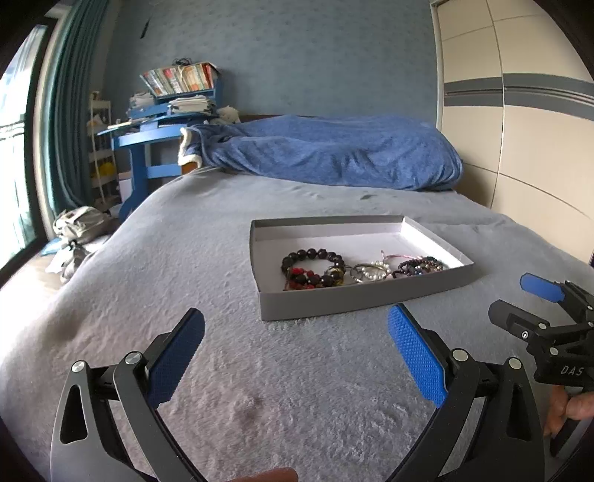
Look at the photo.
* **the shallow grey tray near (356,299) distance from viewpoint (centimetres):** 21.6
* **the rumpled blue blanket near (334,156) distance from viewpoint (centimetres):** 95.5
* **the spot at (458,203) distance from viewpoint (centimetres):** 77.4
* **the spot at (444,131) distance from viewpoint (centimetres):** 157.3
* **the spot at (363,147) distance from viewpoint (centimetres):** 101.7
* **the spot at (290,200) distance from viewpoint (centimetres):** 59.7
